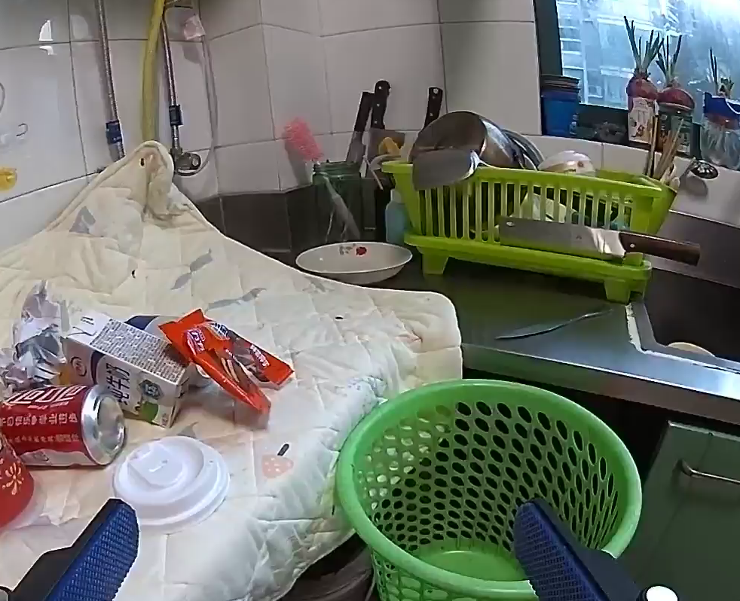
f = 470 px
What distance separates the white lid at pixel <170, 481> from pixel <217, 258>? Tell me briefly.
Around 45.9 cm.
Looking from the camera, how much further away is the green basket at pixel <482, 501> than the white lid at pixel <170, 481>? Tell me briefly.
Roughly 24.1 cm farther from the camera.
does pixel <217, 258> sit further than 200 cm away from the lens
No
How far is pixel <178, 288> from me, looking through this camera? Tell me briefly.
Looks like 63.5 cm.
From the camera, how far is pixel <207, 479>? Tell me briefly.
Looks like 28.2 cm.
